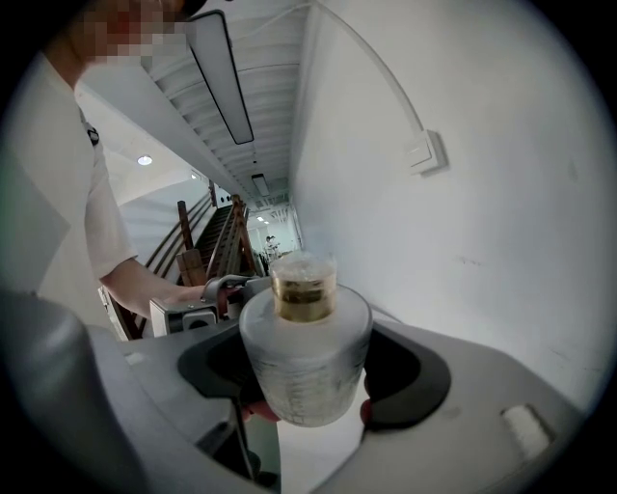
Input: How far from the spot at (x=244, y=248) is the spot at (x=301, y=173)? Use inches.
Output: Straight line: 80.2 in.
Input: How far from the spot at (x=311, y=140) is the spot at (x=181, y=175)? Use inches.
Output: Straight line: 245.2 in.
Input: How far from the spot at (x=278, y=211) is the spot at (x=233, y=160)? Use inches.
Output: Straight line: 111.9 in.
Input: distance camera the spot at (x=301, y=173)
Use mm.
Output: Around 1808 mm.
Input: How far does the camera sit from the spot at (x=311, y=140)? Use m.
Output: Maybe 1.058 m.
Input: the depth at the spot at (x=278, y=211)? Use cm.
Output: The depth is 485.2 cm.
